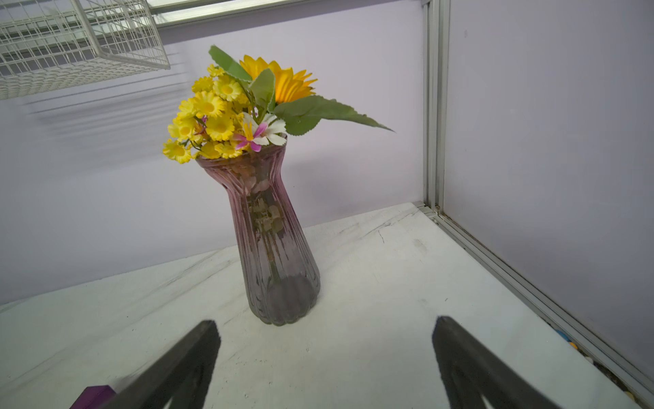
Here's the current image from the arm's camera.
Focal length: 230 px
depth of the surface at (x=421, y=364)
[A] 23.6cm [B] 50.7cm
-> A
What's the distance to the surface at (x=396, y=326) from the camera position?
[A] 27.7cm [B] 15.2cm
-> A
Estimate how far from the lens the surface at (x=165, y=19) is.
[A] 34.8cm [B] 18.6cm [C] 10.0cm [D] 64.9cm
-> A
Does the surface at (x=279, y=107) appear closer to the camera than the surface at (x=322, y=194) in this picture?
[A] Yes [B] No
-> A
